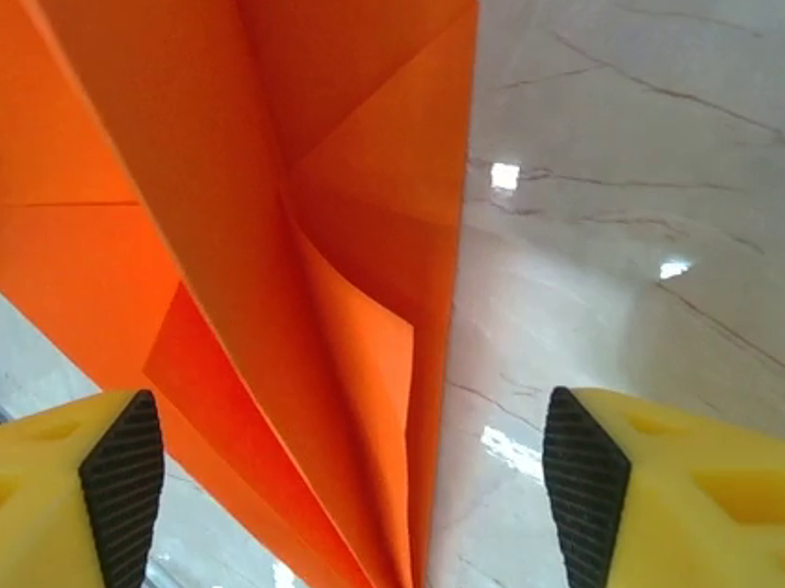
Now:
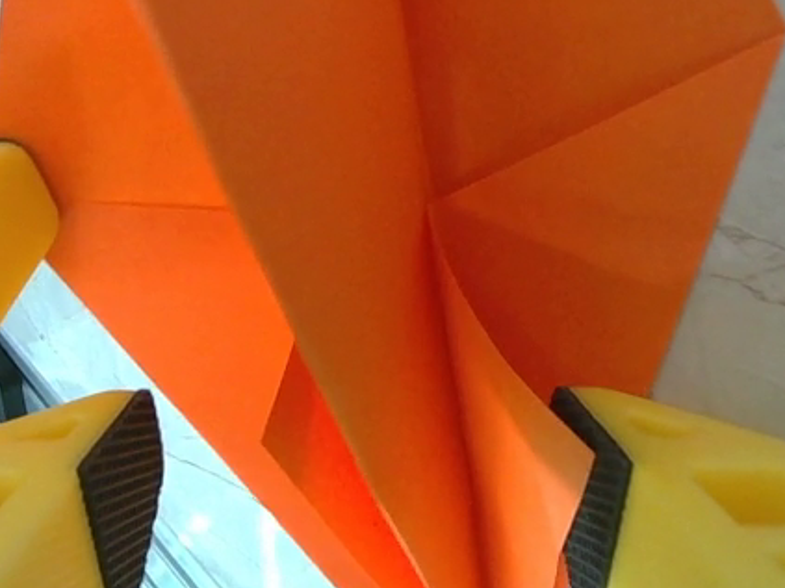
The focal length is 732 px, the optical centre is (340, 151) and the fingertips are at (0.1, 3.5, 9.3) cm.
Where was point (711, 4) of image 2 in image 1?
out of view
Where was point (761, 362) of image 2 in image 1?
[514, 262]
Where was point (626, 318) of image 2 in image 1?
[422, 245]
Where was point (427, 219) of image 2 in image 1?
[279, 191]
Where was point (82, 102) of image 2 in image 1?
out of view
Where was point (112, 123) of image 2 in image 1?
[19, 137]
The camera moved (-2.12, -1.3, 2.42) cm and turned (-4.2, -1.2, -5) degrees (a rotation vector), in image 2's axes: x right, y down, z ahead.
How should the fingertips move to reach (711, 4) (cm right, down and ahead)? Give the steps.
In image 1: out of view, so can't triangulate
Depth by eye ≈ 7.4 cm
Right of the camera = (x - centre x) · depth / focal length = (711 - 340) · 7.4 / 732 = 3.8 cm
Down from the camera = (y - centre y) · depth / focal length = (4 - 151) · 7.4 / 732 = -1.5 cm
Offset = (right, down, depth) - fingertips = (3.8, -1.5, 7.4) - (0.1, 3.5, 9.3) = (3.7, -5.0, -1.9) cm
Between the fingers? no
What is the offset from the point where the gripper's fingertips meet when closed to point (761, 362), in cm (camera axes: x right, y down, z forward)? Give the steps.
In image 1: (514, 262)
Lens distortion: small
Without the rotation = (514, 262) rotated by (4.2, 1.2, 5) degrees = (521, 223)
Shift in x = 521 - 761 = -240 px
Pixels from centre = 521 - 340 = 181 px
Depth = (focal length · move right - pixels from centre · move ahead) / shift = (732 · (-2.12) - 181 · 2.42) / (-240) = (-1551.84 - 438.02) / (-240) = -1989.86 / (-240) = 8.3 cm
Right of the camera = (x - centre x) · depth / focal length = (761 - 340) · 8.3 / 732 = 4.8 cm
Down from the camera = (y - centre y) · depth / focal length = (362 - 151) · 8.3 / 732 = 2.4 cm
Offset = (right, down, depth) - fingertips = (4.8, 2.4, 8.3) - (0.1, 3.5, 9.3) = (4.7, -1.1, -1.0) cm
Between the fingers? maybe
